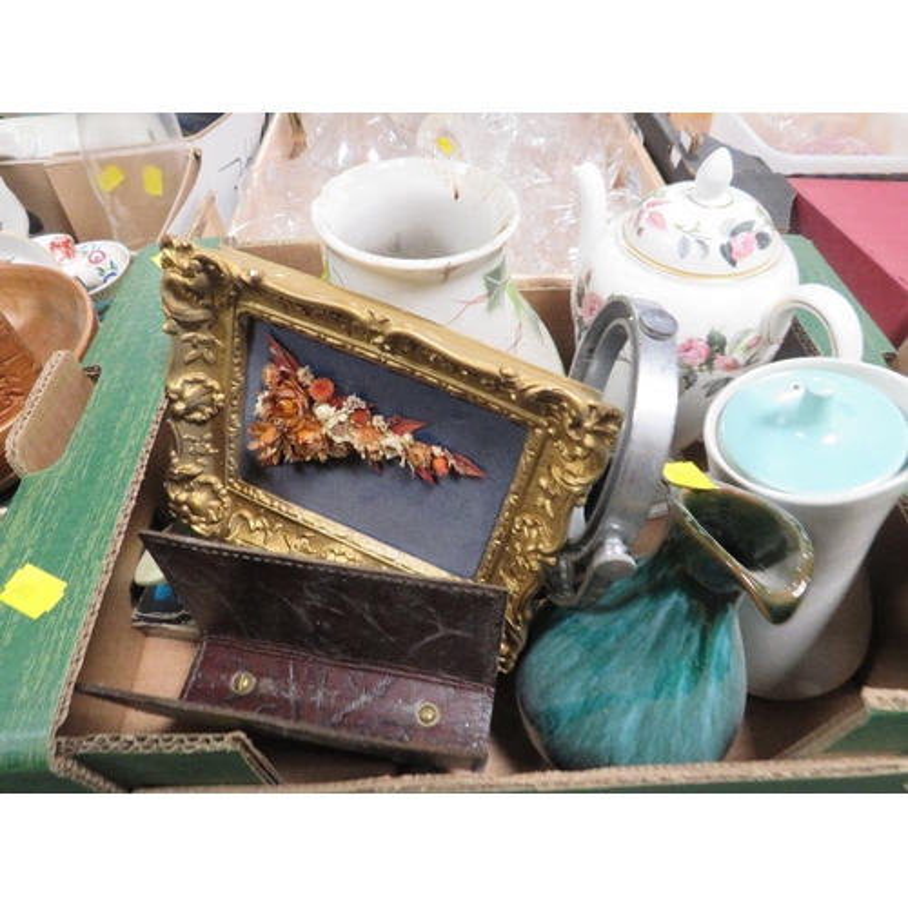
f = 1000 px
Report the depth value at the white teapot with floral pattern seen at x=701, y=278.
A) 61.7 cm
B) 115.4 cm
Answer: A
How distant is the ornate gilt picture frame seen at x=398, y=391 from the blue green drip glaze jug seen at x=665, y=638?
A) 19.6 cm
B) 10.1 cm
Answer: A
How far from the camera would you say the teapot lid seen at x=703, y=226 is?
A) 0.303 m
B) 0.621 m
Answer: B
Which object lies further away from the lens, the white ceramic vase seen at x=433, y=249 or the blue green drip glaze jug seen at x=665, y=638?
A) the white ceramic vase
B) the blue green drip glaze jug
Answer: A
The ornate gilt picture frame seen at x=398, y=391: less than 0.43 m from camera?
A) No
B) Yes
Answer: A
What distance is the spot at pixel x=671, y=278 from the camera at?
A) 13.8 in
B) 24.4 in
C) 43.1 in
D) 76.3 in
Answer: B
